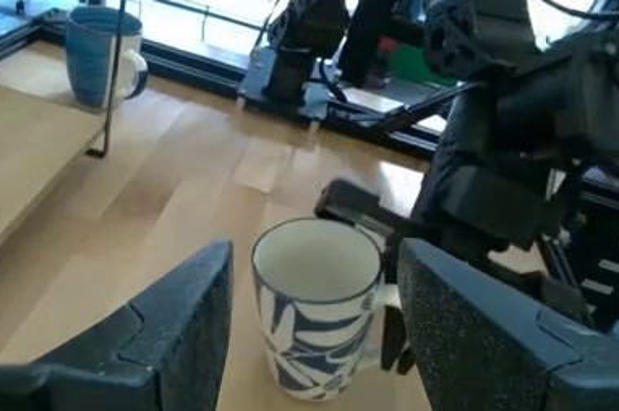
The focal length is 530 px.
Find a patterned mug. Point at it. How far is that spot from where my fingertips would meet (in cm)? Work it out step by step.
Where the fingertips would meet: at (314, 259), depth ≈ 11.0 cm
Patterned mug: at (316, 345), depth ≈ 32.9 cm
Ahead = object depth − fingertip depth = 32.9 − 11.0 = 21.9 cm
Right of the fingertips ≈ 2.2 cm
Down from the fingertips ≈ 9.3 cm
Straight-line distance = √(ahead² + right² + down²) = √(21.9² + 2.2² + 9.3²) = 23.9 cm
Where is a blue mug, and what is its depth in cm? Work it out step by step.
Pixel: (93, 31)
Edges: (67, 59), (138, 52)
Size in pixels = √((138 − 67)² + (59 − 52)²) = 71 px
True size ≈ 8.4 cm
Distance from the camera = focal length × true size ÷ size in pixels = 530 × 8.4 ÷ 71 = 62.7 cm
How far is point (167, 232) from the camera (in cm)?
49.3
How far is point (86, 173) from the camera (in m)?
0.53
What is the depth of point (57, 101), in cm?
63.2
